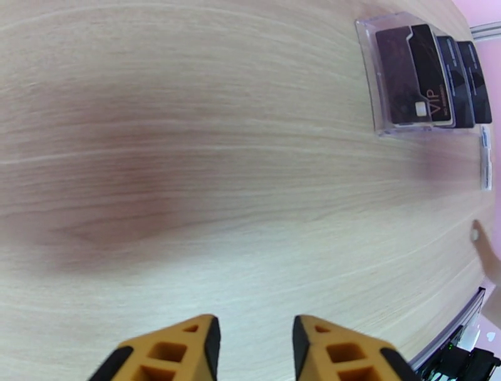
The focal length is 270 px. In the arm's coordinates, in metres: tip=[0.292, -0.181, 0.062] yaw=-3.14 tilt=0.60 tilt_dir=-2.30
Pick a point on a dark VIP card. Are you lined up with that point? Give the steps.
Dark VIP card: pixel (453, 62)
Spot straight below the gripper: (212, 277)
Error right in the image ~ 0.181 m
Error up in the image ~ 0.160 m
Image right, in the arm's axes = (cos(yaw), sin(yaw)) = (cos(-3.14), sin(-3.14)) = (-1.000, -0.002)
Image up, in the arm's axes = (-sin(yaw), cos(yaw)) = (0.002, -1.000)
Move = error right * image right + error up * image up = 0.181 * (-1.000, -0.002) + 0.160 * (0.002, -1.000) = (-0.181, -0.160) m
New position = tip + move = (0.292, -0.181) + (-0.181, -0.160) = (0.111, -0.341) m
Length of the move = sqrt((-0.181)**2 + (-0.160)**2) = 0.242 m
Lined up (within 0.02 m)? 0.242 >= 0.02, so no
